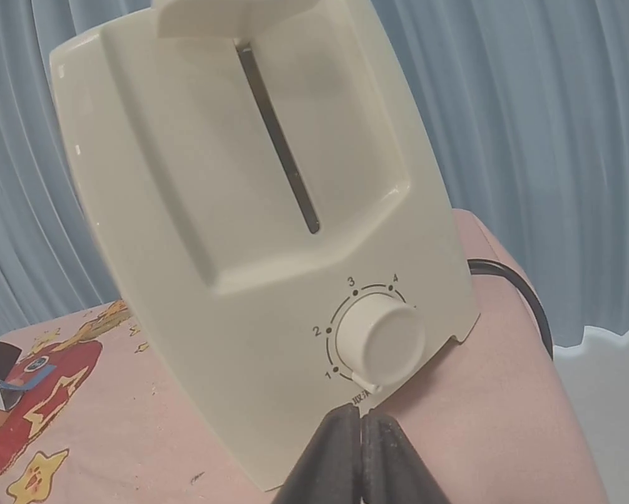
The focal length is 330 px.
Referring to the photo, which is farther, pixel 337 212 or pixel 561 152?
pixel 561 152

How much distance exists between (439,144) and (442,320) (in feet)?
2.372

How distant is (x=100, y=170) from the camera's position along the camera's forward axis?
0.075 meters

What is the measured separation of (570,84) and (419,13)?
1.291 feet

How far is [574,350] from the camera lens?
83.4 cm

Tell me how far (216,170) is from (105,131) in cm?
3.1

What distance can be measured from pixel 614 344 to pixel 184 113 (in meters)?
1.245

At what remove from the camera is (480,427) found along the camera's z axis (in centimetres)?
10.0

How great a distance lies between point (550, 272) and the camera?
0.778 meters

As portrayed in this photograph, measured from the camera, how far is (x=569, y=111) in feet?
1.898

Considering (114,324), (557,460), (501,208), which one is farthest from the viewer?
(501,208)

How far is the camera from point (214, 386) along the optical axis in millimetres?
94

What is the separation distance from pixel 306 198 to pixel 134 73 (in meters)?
0.060

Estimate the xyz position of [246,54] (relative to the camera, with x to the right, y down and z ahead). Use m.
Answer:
(-0.022, -0.059, 0.089)

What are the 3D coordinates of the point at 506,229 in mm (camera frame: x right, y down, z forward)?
(507, -59, 769)

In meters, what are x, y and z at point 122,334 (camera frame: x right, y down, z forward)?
(-0.222, 0.093, 0.346)

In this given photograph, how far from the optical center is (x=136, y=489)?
5.24 inches

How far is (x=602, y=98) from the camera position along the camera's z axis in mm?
539

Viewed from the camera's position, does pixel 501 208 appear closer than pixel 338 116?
No

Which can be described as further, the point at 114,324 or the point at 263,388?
the point at 114,324

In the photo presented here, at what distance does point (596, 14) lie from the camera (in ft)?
1.481

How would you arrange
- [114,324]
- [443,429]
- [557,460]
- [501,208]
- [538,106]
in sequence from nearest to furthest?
[557,460] → [443,429] → [114,324] → [538,106] → [501,208]
